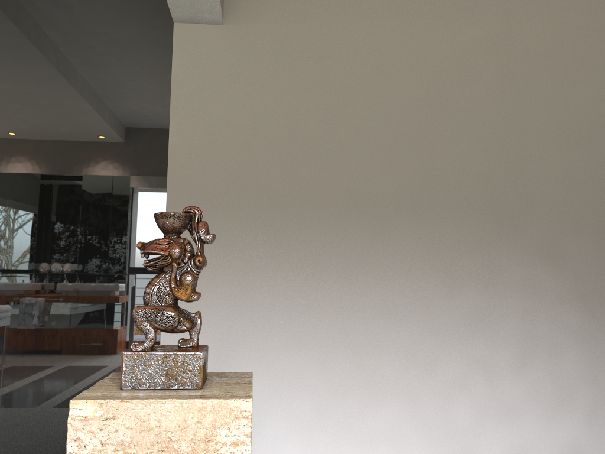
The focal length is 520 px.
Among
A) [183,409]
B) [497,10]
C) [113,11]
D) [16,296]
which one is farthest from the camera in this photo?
[497,10]

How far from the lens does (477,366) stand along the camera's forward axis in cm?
281

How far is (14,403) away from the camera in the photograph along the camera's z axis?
2579mm

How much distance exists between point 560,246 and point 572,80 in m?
0.97

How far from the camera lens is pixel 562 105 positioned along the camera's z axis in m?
3.02

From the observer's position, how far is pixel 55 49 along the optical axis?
2794 millimetres

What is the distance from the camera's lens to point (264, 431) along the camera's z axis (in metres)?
2.67

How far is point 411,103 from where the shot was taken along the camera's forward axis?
2.94 metres

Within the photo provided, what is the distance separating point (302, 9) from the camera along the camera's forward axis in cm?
294

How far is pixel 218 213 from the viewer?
2773 millimetres

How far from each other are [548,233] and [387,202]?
926mm

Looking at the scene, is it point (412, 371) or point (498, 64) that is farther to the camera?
point (498, 64)

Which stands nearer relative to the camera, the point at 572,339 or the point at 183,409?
the point at 183,409

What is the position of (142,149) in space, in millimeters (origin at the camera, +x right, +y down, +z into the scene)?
(-850, -384, 2776)

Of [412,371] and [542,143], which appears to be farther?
[542,143]

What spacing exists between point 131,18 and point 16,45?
61cm

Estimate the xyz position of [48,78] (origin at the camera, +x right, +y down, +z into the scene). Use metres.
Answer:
(-1.35, -0.76, 2.77)

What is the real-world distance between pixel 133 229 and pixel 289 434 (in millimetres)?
1325

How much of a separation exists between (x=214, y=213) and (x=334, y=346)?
941 mm

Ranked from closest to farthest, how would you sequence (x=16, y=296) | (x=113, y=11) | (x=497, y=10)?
(x=16, y=296), (x=113, y=11), (x=497, y=10)

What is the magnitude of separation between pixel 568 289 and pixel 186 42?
2504mm

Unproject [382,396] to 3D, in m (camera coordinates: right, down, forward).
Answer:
(0.42, 0.91, 2.74)

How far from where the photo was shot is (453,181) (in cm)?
291
